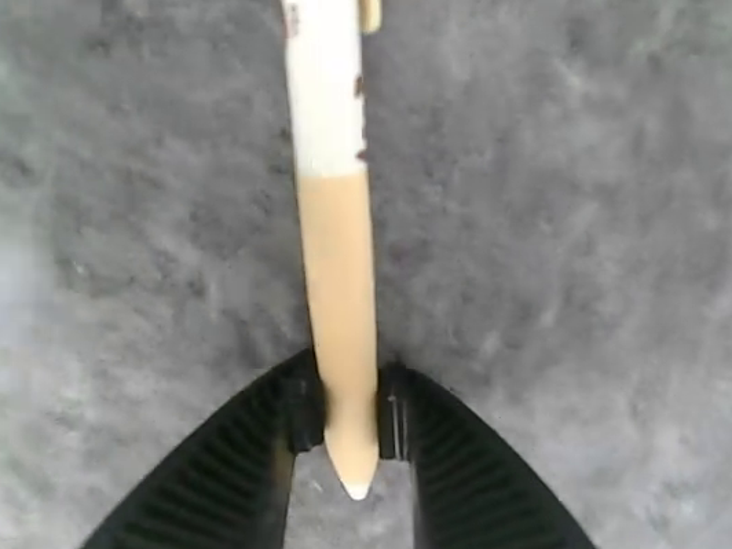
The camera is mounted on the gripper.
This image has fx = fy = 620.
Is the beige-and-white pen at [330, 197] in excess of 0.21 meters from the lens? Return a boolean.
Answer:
false
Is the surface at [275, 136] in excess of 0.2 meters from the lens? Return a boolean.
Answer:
false
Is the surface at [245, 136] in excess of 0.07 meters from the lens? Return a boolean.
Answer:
true
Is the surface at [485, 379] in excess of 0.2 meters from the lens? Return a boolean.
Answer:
false
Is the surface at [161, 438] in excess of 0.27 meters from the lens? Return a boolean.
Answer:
false
